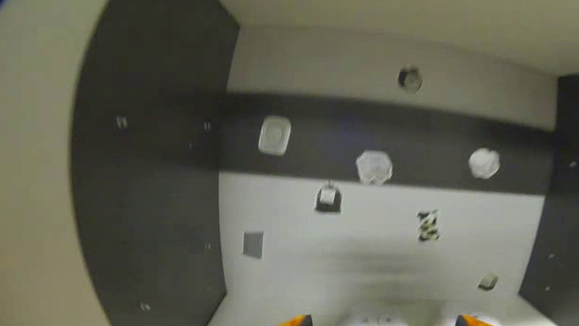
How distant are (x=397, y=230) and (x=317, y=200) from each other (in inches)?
4.50

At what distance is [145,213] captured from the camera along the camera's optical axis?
0.226 meters

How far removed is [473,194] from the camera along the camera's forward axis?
0.343 metres

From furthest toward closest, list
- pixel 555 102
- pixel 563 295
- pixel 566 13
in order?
pixel 555 102 > pixel 563 295 > pixel 566 13

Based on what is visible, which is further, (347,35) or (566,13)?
(347,35)

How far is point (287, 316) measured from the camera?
1.120 ft

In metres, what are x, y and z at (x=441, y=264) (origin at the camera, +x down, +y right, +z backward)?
(0.163, 0.206, -0.361)

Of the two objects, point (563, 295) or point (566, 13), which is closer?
point (566, 13)

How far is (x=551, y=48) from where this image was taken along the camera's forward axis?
0.233 meters

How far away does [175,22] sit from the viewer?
0.734ft

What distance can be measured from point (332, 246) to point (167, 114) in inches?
10.52

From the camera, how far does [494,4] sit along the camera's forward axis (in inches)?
7.60

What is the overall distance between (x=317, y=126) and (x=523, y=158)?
289mm

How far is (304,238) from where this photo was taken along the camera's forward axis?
37.8 centimetres

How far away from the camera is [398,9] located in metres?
0.263

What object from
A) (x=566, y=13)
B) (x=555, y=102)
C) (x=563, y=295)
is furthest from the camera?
(x=555, y=102)

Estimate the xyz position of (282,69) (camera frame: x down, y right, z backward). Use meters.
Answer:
(-0.127, -0.014, -0.354)

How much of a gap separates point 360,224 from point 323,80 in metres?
0.208

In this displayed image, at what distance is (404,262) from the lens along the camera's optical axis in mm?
367

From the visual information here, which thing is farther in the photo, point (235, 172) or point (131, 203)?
point (235, 172)

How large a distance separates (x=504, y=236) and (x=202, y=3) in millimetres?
508

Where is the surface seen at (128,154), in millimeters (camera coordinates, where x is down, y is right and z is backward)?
(-9, -121, -201)

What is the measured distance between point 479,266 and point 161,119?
450mm
